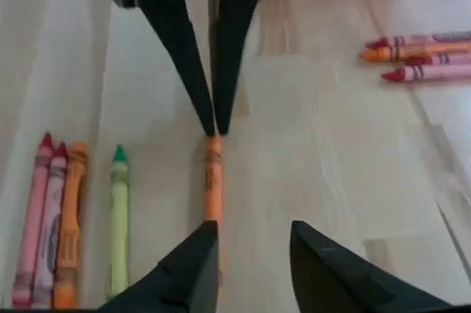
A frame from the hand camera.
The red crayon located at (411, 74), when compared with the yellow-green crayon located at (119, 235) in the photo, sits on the right.
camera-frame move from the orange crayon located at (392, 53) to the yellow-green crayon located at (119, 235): 156 mm to the left, 107 mm down and 58 mm back
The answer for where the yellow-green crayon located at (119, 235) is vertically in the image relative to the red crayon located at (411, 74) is down.
